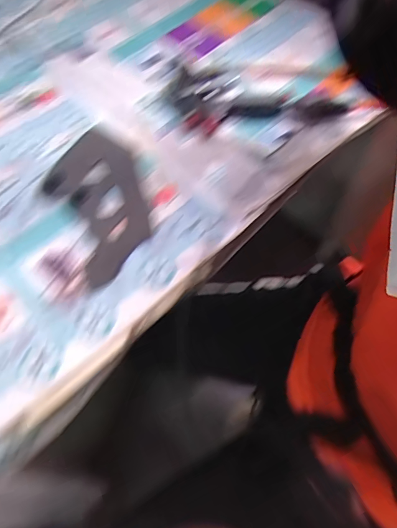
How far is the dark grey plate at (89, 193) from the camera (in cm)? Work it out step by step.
Endpoints: (96, 128), (92, 290)
Real size ≈ 19.3 cm
Size in the image = √((96 - 92)² + (290 - 128)²) = 162 px
Focal length ≈ 410 px
Depth = focal length × real size / size in the image = 410 × 19.3 / 162 = 48.8 cm
